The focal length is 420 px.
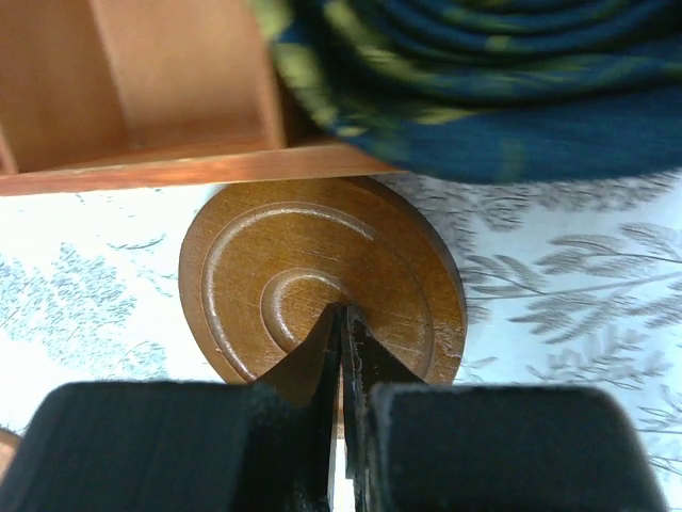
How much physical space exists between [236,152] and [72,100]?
7.6cm

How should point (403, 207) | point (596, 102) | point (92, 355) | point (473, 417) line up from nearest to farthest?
1. point (473, 417)
2. point (596, 102)
3. point (403, 207)
4. point (92, 355)

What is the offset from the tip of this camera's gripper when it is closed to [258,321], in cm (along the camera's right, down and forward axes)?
(-3.2, 0.5, 1.0)

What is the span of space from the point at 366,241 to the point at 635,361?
92mm

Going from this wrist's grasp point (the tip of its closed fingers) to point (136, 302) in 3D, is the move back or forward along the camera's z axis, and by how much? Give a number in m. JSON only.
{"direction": "forward", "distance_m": 0.042}

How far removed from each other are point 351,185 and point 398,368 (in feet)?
0.195

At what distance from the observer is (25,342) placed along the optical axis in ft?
0.770

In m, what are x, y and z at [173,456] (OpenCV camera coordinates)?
(-0.013, 0.014, 0.030)

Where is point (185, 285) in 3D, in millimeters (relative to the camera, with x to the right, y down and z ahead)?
(-62, 10, 164)

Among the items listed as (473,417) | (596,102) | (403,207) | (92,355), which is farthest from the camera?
(92,355)

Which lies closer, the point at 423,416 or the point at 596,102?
the point at 423,416

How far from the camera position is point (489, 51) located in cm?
7.2

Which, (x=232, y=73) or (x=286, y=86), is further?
(x=232, y=73)

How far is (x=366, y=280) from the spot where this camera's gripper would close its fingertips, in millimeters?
21

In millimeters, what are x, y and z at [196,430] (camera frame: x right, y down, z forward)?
(-11, 13, 31)

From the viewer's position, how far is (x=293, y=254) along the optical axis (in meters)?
0.141

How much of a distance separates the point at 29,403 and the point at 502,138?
317mm

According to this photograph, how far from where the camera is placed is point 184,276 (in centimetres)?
16.2

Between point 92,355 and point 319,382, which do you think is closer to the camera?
point 319,382

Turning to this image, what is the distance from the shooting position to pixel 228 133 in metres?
0.139

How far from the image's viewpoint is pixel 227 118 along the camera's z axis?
137 millimetres

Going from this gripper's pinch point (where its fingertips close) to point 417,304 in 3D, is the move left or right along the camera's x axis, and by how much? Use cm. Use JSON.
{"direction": "right", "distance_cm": 2.3}

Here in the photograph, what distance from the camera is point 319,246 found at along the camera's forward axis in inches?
5.36

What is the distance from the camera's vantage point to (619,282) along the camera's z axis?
4.79 inches

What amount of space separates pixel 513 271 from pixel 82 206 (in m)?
0.175

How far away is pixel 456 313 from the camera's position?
0.128m
